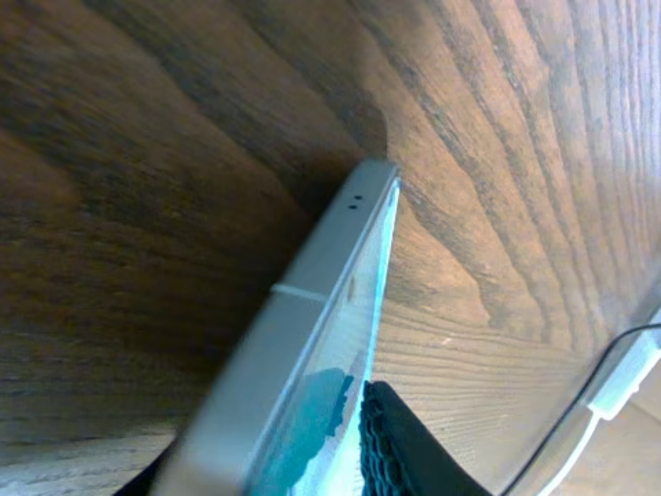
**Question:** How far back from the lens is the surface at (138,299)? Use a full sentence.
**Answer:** The camera's distance to the surface at (138,299) comes out to 6.7 centimetres.

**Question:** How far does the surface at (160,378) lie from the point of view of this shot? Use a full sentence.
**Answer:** From the viewpoint of this photo, the surface at (160,378) is 7.8 centimetres away.

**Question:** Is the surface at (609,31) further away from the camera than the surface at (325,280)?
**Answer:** yes

